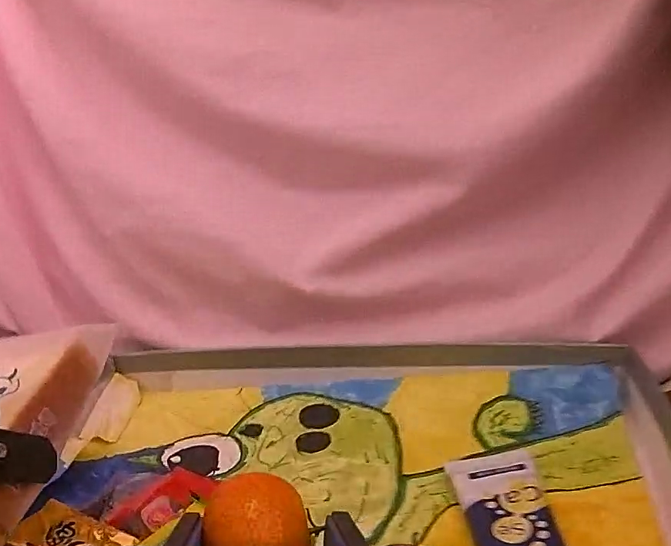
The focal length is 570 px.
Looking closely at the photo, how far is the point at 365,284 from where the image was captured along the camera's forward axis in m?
0.350

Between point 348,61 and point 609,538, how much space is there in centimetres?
31.4

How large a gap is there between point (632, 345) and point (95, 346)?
298mm

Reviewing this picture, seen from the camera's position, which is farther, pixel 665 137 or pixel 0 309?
pixel 0 309

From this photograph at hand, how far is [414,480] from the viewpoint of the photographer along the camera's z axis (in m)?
0.269

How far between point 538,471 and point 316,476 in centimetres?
11.4

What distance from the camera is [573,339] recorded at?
12.74 inches

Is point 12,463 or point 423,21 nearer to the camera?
point 12,463

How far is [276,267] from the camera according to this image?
0.355 metres

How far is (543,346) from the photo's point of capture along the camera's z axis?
12.64 inches

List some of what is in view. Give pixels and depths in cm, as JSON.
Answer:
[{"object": "pink sheet", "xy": [259, 123], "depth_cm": 36.1}, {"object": "red packet", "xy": [159, 505], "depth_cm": 25.4}, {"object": "small orange", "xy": [259, 536], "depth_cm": 11.9}, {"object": "toast packet", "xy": [12, 409], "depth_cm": 19.6}, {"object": "blue-and-white sachet", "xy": [509, 509], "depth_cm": 22.5}]

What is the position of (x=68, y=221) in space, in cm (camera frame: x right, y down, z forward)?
(-19.3, -4.4, 38.7)

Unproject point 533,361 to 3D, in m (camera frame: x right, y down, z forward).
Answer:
(0.119, 0.048, 0.324)

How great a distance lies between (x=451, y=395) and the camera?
1.064 feet

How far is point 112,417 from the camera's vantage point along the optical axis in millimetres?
350

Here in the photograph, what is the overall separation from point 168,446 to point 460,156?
248 millimetres

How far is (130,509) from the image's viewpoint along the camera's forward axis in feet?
0.813
